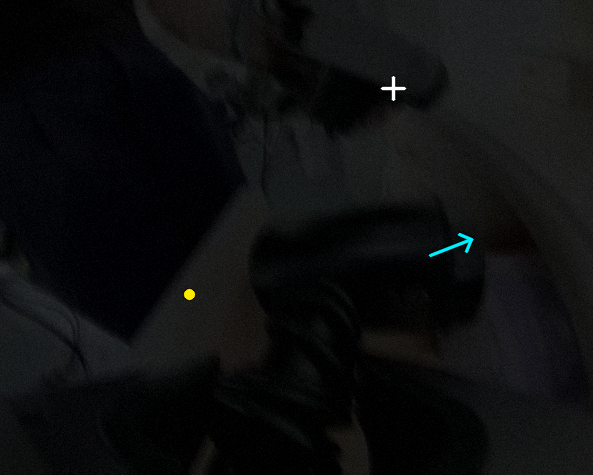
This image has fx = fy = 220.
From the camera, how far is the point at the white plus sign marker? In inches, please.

3.7

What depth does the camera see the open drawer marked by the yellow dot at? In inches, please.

5.2

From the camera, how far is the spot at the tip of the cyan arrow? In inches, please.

3.6

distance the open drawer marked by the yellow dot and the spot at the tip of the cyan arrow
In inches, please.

6.4

